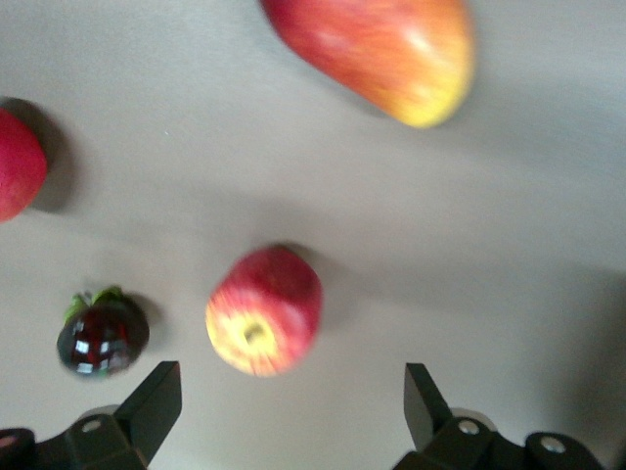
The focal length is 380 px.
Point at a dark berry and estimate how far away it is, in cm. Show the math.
Position in the image: (103, 336)
Edge pixels: (93, 296), (111, 374)
Apparent size = sqrt((111 - 93)**2 + (374 - 296)**2) = 80 px
Real size ~ 6.0 cm
Depth = focal length * real size / apparent size = 380 * 6.0 / 80 = 28.5 cm
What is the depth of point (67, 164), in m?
0.262
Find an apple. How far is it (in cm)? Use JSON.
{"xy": [264, 309], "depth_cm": 20.8}
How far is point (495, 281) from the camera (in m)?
0.243
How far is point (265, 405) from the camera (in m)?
0.324
